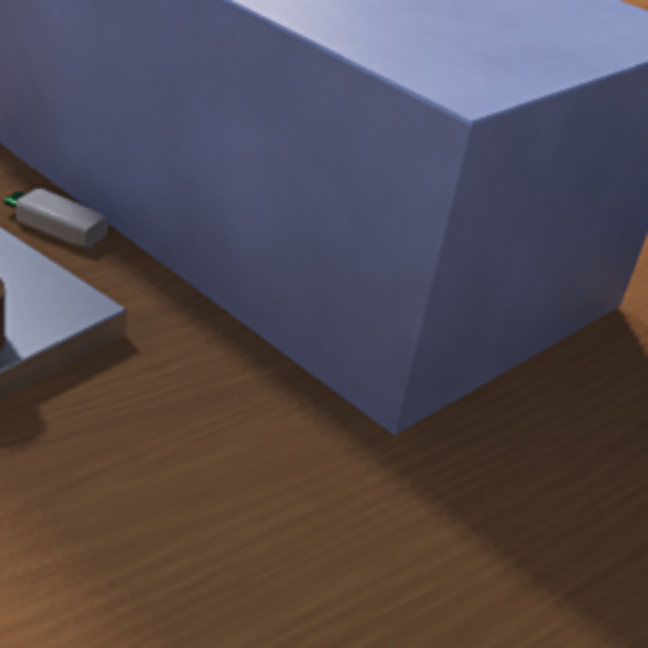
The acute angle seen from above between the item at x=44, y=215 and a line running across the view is 26 deg.
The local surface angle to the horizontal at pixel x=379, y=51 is 0 deg.
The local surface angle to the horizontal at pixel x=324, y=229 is 90 deg.
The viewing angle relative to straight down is 56 deg.
